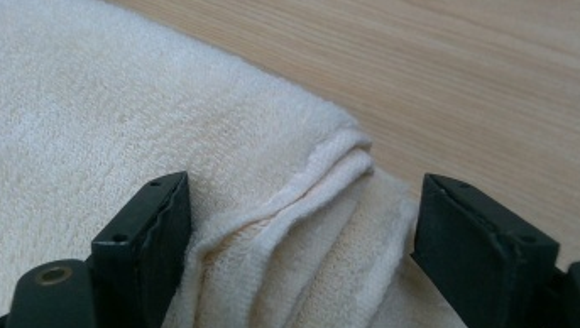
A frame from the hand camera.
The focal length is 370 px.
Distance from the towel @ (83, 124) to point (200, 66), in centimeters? 3.5 cm
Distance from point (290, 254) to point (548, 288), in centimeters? 4.7 cm
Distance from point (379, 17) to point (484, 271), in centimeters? 13.3 cm
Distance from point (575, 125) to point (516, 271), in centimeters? 9.8 cm
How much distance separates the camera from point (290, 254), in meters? 0.080 m
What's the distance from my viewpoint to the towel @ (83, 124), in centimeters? 9.7 cm
